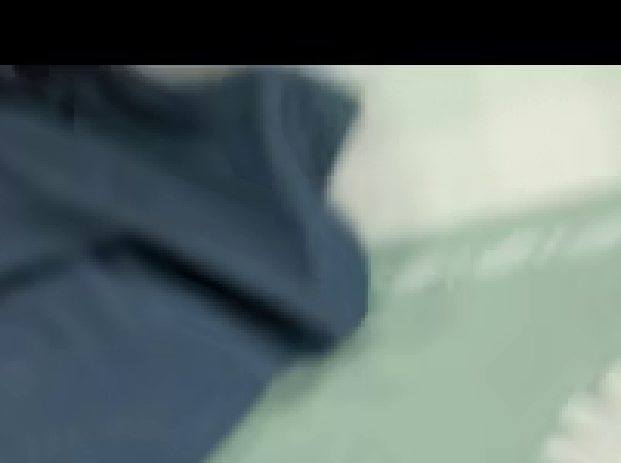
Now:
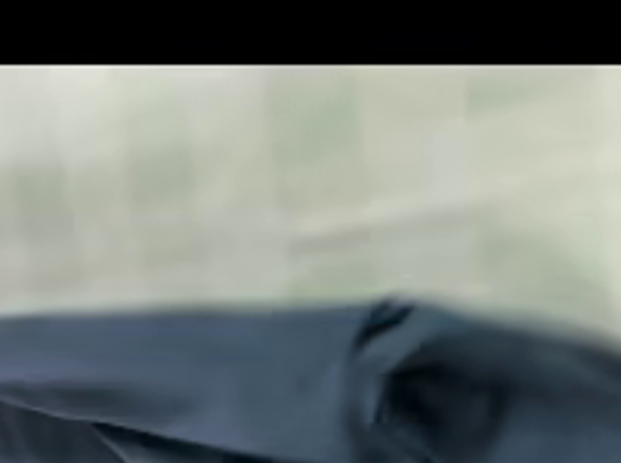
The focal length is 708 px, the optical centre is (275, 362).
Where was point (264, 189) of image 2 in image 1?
out of view
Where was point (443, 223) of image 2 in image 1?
out of view
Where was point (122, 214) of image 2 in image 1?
out of view
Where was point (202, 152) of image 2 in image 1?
out of view
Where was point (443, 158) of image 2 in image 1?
out of view
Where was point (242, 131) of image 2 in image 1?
out of view
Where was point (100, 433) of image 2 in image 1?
out of view
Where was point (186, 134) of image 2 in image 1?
out of view
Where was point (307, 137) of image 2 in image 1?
out of view
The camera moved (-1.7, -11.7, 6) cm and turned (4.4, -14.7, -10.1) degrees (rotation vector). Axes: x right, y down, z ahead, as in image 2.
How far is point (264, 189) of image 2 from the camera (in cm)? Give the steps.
Same point in image 1: out of view, so can't triangulate
Estimated depth ≈ 29.4 cm
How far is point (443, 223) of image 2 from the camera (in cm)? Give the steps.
Same point in image 1: out of view, so can't triangulate
Estimated depth ≈ 25.5 cm
